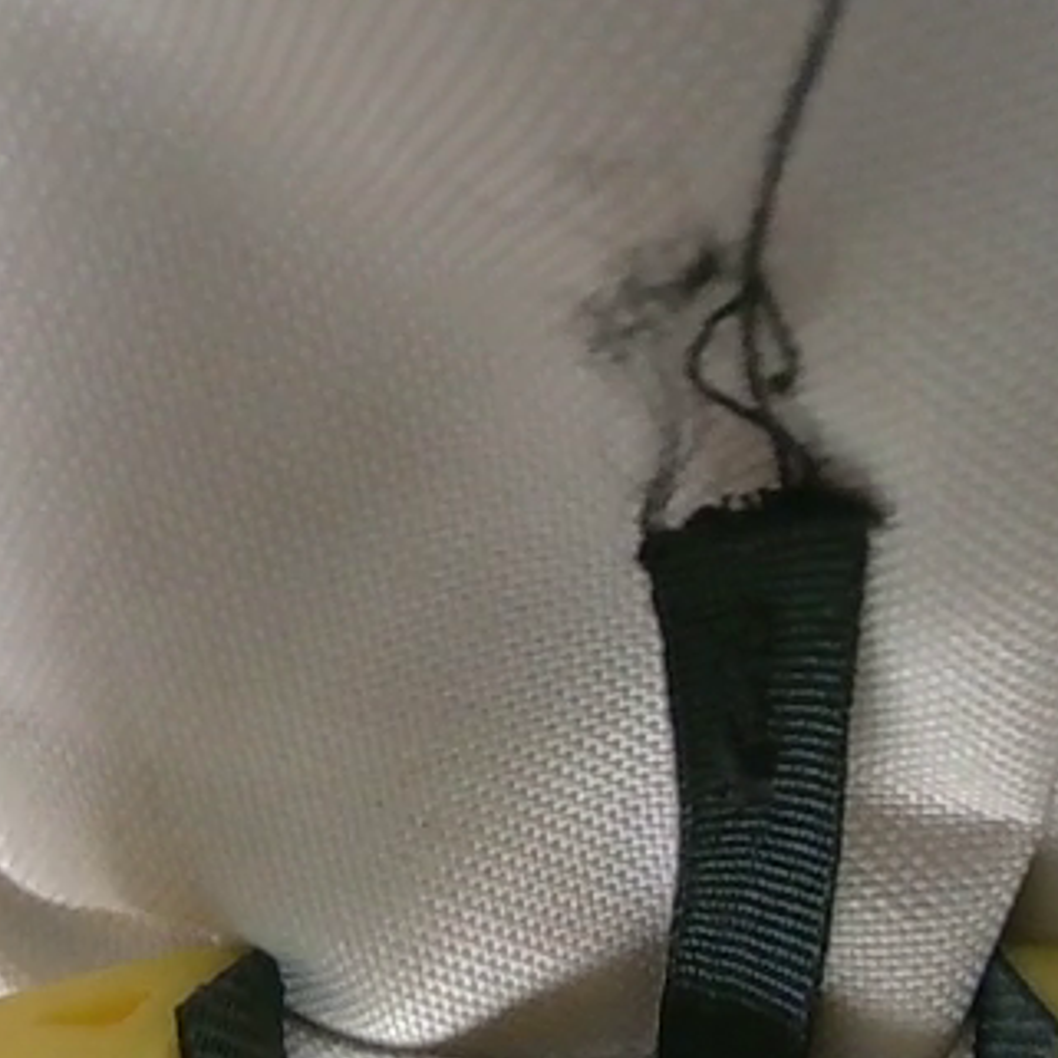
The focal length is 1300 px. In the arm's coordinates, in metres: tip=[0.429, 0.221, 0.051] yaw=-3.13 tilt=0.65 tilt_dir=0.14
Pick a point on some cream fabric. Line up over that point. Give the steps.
Cream fabric: pixel (103, 166)
Spot straight below the gripper: (618, 1000)
Offset right in the picture ≈ -0.023 m
Offset up in the picture ≈ 0.059 m
Picture right, in the arm's axes = (cos(yaw), sin(yaw)) = (cos(-3.13), sin(-3.13)) = (-1.000, -0.012)
Picture up, in the arm's axes = (-sin(yaw), cos(yaw)) = (0.012, -1.000)
Move = offset right × picture right + offset up × picture up = -0.023 × (-1.000, -0.012) + 0.059 × (0.012, -1.000) = (0.024, -0.059) m
Goal = tip + move = (0.429, 0.221) + (0.024, -0.059) = (0.453, 0.162) m
Length of the move = √(0.024² + (-0.059)²) = 0.064 m
Lined up before the move (within 0.02 m)? 0.064 ≥ 0.02, so no
